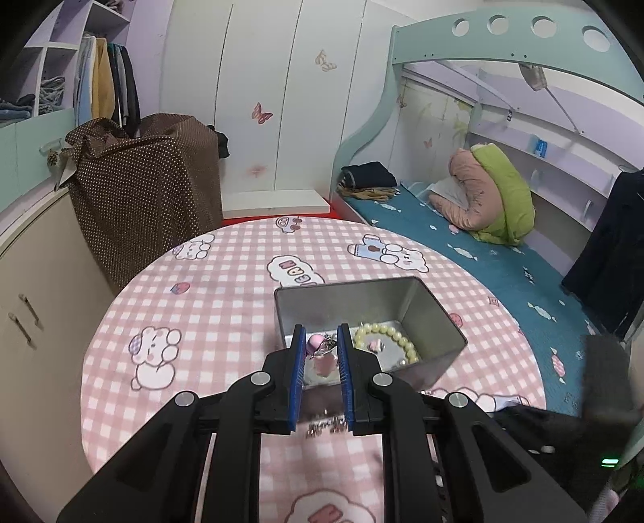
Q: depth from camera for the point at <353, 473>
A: Roughly 14.0 cm from the viewpoint.
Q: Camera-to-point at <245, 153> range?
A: About 133.9 cm from the camera.
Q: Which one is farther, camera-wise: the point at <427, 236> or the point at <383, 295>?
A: I think the point at <427, 236>.
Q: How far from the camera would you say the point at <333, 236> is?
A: Estimated at 43.2 cm.
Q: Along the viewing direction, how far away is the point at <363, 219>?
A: The point at <363, 219> sits about 127.7 cm away.
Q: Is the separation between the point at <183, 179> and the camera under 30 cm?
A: nope
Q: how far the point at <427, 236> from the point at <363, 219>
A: ~34.4 cm
